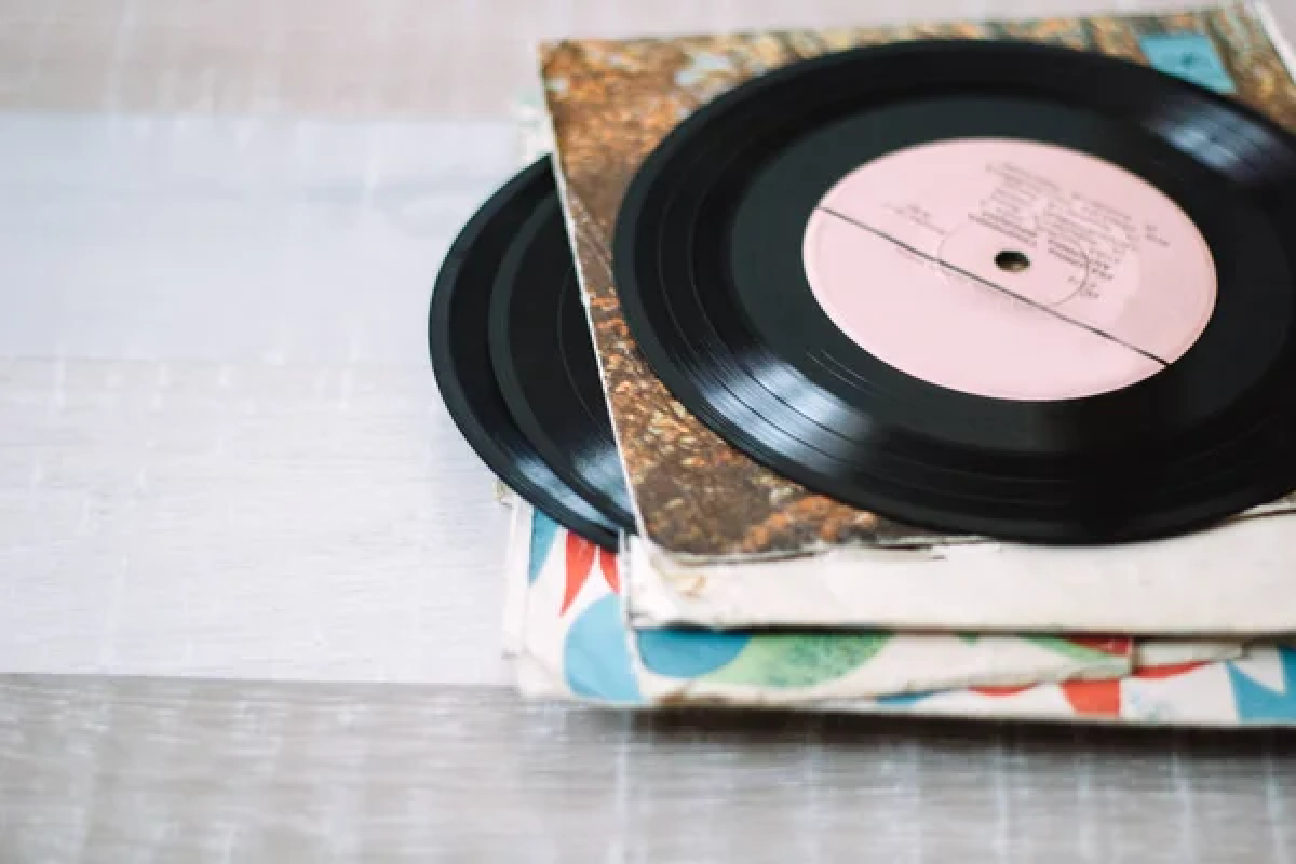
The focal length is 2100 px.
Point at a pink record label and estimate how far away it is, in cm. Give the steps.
Position in the image: (1011, 268)
Opposite edges: (804, 243), (1215, 294)
Size in pixels = sqrt((1215 - 804)**2 + (294 - 243)**2) = 414 px
Physical size ~ 9.2 cm
Depth = focal length * physical size / size in pixels = 2100 * 9.2 / 414 = 46.7 cm
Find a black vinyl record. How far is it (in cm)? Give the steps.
Position in the image: (476, 368)
Opposite edges: (471, 221), (541, 510)
Size in pixels = sqrt((541 - 471)**2 + (510 - 221)**2) = 297 px
Physical size ~ 6.4 cm
Depth = focal length * physical size / size in pixels = 2100 * 6.4 / 297 = 45.3 cm
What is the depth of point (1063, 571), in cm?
40.6
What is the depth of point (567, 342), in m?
0.452
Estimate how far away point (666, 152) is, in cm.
48.6
